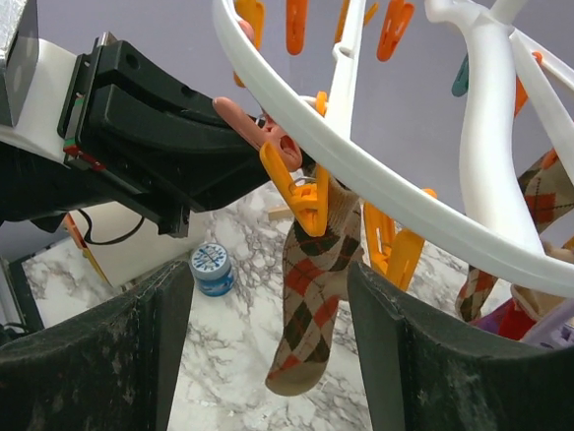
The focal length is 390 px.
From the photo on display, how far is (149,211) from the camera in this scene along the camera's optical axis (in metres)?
0.22

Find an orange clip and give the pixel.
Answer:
(300, 192)

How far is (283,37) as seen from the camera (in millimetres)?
896

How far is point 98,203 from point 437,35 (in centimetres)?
57.9

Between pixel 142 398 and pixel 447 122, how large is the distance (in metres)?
0.70

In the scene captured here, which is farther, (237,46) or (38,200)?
(38,200)

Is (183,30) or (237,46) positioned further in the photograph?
(183,30)

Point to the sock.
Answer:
(309, 294)

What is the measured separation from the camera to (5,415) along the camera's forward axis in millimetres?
54

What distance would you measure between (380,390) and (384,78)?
73.3 cm

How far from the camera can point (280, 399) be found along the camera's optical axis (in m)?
0.54

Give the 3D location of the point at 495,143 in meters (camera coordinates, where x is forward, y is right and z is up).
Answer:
(0.163, 0.088, 0.031)

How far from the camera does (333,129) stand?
0.14 meters

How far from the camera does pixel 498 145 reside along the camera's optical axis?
16.3 centimetres

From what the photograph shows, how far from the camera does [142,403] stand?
95 mm

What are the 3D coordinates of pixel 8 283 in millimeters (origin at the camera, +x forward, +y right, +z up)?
(698, -515, -126)

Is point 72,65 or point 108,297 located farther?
point 108,297

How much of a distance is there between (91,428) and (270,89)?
0.12 m

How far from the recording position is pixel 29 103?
160 millimetres
